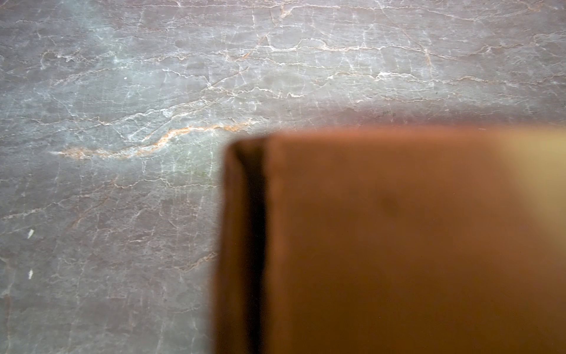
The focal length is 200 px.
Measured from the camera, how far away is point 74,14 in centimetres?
25.0

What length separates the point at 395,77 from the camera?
20.4 cm

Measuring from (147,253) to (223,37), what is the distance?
22.2cm

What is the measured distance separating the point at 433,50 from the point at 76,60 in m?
0.393

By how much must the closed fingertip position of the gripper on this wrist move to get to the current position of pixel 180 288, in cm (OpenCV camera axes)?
(-6.7, 2.1, 4.1)

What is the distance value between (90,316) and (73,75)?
0.734 feet

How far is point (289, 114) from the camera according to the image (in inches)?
7.41

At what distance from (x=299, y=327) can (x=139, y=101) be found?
0.227 m

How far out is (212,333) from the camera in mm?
126

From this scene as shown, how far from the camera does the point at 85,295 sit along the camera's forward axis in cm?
13.5

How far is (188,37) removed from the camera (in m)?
0.232

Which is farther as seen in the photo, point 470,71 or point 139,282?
point 470,71

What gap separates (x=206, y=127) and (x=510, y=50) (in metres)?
0.330

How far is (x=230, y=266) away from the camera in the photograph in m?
0.140

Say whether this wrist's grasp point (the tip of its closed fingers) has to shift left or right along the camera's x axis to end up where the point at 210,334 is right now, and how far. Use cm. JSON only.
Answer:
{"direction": "left", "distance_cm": 4.4}

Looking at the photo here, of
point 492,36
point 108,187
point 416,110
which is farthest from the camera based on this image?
point 492,36

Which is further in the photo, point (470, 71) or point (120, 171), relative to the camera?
point (470, 71)

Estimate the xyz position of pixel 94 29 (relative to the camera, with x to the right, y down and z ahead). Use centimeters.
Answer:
(-22.4, -16.5, 23.9)

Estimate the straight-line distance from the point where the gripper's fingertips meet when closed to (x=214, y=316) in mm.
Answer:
65

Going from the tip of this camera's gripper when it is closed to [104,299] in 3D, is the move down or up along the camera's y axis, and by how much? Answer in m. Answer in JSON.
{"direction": "down", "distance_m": 0.027}

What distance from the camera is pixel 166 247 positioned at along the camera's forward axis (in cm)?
14.6

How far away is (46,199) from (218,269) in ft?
0.503

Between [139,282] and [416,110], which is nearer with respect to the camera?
[139,282]

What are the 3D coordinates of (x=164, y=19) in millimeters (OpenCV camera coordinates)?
(-143, -178, 244)

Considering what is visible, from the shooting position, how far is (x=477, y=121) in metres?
0.183

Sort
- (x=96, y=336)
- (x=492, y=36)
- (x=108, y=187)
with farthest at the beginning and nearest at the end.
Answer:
(x=492, y=36)
(x=108, y=187)
(x=96, y=336)

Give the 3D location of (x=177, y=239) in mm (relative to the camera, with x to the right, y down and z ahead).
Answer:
(-77, 44, 148)
